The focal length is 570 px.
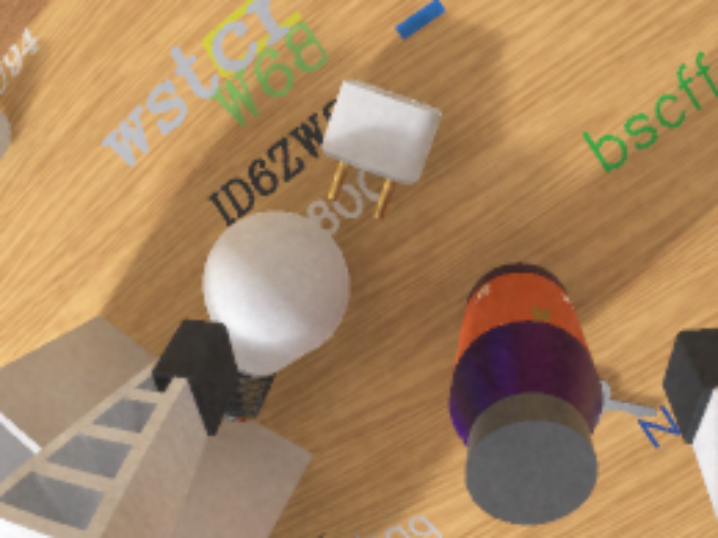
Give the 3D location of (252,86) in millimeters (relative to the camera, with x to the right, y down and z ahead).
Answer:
(-45, -73, 225)

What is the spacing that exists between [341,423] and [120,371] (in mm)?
104

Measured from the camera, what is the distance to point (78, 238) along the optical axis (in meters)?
0.267

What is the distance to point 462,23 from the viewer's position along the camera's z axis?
7.84 inches

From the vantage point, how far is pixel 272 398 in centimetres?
26.1

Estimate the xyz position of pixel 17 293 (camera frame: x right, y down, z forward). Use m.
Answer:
(-0.194, 0.020, 0.289)

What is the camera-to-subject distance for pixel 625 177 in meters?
0.199

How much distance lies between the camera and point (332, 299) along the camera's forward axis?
19.8cm

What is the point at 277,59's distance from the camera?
0.721ft

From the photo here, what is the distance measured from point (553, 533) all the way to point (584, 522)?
1.6cm

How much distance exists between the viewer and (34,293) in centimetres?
28.5

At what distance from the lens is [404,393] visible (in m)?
0.244
